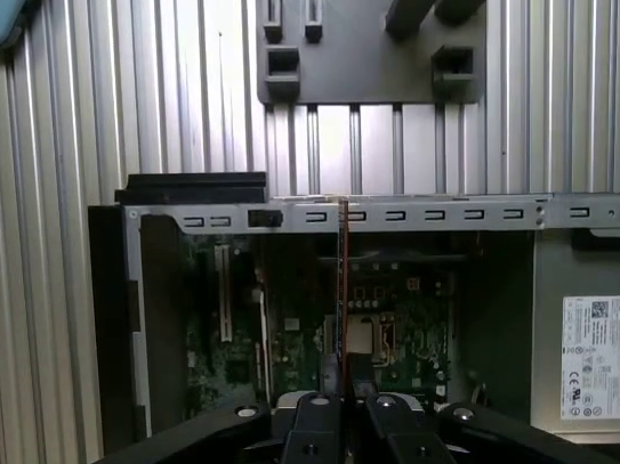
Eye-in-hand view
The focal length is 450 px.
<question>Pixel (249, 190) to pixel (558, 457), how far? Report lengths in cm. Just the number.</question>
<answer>21.3</answer>
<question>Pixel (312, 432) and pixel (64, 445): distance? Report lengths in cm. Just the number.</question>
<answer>45.4</answer>
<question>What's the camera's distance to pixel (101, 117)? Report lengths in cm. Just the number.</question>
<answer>41.6</answer>
